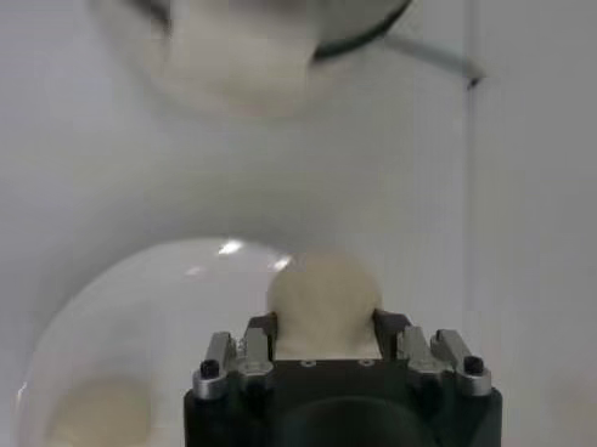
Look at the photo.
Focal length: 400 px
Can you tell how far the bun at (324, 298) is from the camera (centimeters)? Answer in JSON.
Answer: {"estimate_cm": 23.3}
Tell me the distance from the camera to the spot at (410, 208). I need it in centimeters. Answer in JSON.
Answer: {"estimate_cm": 47.7}
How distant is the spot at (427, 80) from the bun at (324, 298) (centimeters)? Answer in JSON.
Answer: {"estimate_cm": 37.5}
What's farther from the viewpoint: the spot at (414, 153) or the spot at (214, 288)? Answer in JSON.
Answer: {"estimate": "spot at (414, 153)"}
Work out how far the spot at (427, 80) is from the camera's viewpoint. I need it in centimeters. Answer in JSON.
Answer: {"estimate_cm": 49.8}
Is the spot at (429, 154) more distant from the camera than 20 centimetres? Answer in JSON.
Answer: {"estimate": true}
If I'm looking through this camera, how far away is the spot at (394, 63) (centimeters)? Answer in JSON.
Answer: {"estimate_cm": 48.7}
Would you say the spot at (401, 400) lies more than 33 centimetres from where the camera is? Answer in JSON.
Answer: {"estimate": false}
